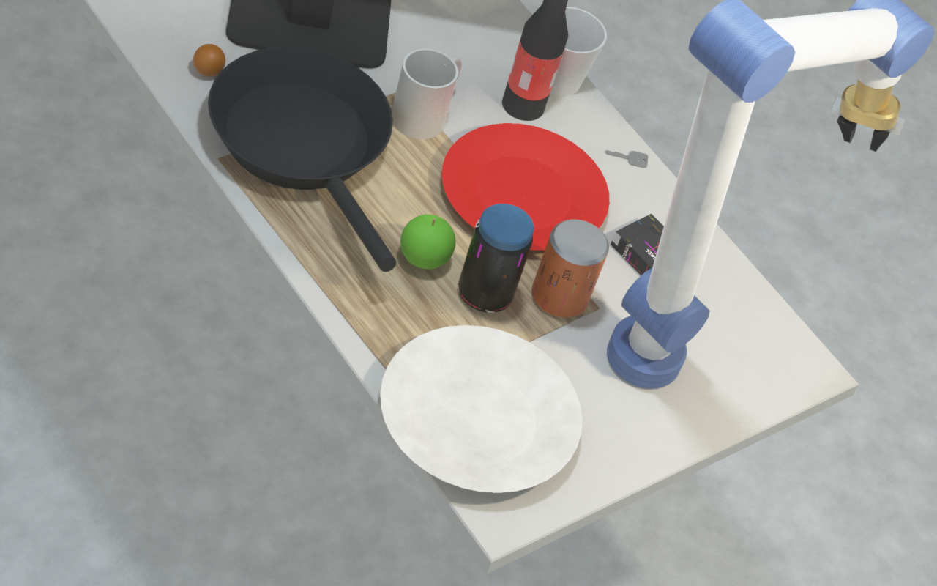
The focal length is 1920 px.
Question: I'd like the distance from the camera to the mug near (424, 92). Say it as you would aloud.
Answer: eight feet

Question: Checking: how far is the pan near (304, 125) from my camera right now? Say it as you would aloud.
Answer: eight feet

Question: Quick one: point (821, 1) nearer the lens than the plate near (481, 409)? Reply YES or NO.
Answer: NO

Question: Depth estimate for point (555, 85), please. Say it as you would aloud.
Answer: nine feet

